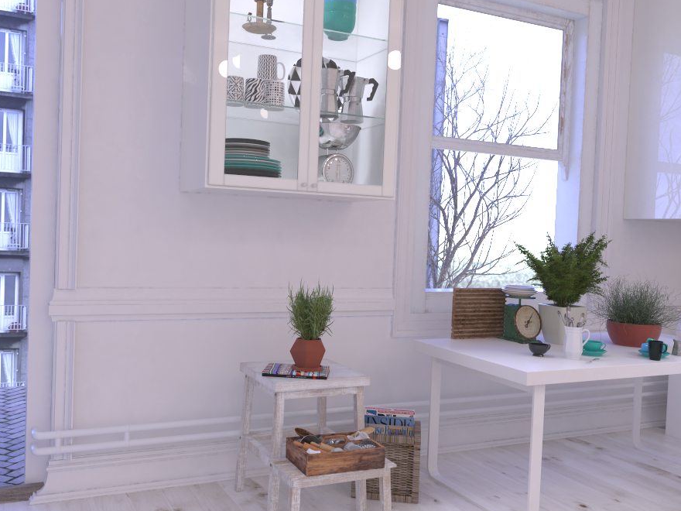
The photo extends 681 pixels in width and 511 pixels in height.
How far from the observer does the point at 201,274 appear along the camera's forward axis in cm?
293

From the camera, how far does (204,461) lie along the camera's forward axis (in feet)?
9.73

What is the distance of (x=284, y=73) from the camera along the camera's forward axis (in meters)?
2.64

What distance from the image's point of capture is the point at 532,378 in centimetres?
247

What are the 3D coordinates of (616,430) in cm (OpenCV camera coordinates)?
(160, 101, 402)

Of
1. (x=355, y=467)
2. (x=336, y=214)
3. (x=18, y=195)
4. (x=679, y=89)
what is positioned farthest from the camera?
(x=18, y=195)

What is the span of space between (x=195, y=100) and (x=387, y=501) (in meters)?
1.68

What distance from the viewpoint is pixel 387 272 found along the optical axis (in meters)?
3.35

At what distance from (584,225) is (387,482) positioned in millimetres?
2166

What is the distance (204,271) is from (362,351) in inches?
34.6

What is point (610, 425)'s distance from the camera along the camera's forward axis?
13.2 feet

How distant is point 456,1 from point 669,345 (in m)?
2.02

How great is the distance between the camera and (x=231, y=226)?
2.98m

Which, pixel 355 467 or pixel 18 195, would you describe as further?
pixel 18 195

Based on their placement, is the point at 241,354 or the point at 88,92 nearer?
the point at 88,92

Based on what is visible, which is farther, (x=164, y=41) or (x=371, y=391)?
(x=371, y=391)

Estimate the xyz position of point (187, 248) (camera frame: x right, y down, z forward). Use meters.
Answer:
(-0.65, -0.03, 2.90)

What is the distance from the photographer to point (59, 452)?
2.64 m

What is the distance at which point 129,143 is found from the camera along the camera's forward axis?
109 inches

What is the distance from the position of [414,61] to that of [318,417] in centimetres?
176

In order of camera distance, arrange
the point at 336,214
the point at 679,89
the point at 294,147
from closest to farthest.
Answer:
the point at 294,147
the point at 336,214
the point at 679,89

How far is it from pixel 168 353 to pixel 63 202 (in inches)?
29.6

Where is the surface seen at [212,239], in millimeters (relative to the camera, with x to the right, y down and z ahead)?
(-553, -68, 2950)
